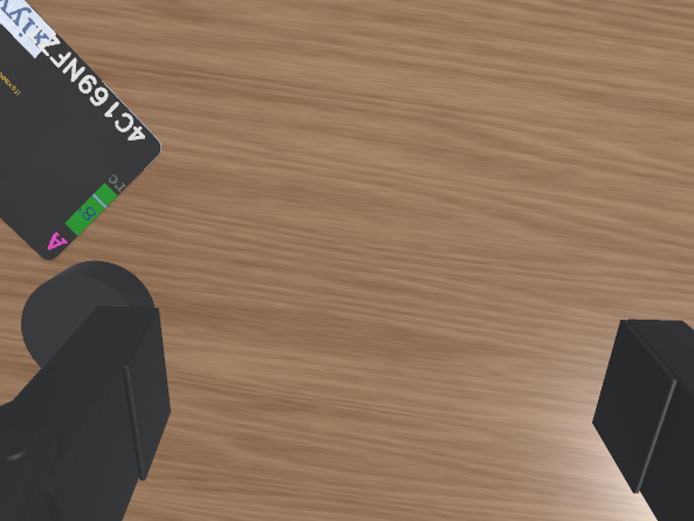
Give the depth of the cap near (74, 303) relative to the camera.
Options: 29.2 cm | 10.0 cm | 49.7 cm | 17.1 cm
17.1 cm
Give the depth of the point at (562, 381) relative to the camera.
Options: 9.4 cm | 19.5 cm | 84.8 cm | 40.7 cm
19.5 cm
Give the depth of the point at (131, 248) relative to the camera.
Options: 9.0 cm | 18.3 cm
18.3 cm
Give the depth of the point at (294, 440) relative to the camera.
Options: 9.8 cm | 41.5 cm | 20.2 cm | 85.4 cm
20.2 cm
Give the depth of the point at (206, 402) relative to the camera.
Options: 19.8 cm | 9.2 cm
19.8 cm
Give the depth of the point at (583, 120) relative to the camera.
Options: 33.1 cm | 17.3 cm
17.3 cm
